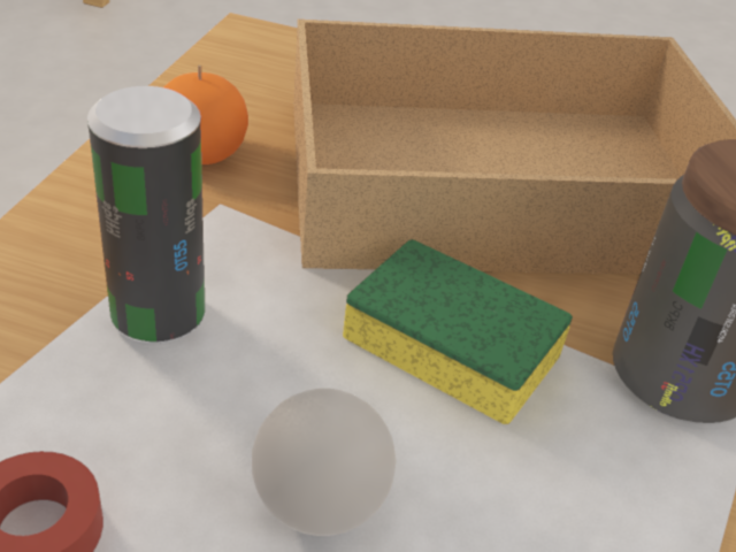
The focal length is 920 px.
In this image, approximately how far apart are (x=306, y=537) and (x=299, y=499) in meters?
0.044

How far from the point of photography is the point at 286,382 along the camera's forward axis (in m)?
0.492

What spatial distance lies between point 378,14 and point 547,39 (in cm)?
201.7

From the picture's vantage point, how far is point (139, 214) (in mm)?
444

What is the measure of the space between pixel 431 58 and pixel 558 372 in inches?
11.57

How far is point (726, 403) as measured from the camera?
481mm

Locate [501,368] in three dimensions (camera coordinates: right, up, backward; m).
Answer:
(0.068, -0.047, -0.469)

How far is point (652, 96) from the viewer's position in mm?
738

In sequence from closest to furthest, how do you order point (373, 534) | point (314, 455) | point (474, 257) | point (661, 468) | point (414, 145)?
point (314, 455)
point (373, 534)
point (661, 468)
point (474, 257)
point (414, 145)

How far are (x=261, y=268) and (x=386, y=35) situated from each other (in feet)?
0.753

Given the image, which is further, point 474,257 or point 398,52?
point 398,52

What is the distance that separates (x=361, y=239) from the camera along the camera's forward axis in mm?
556

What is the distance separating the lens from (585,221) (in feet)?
1.845

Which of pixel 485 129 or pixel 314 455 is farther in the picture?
pixel 485 129

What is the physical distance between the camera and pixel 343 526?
1.291 feet

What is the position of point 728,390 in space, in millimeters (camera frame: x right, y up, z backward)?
(186, -59, -474)

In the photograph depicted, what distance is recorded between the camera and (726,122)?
62.3 centimetres
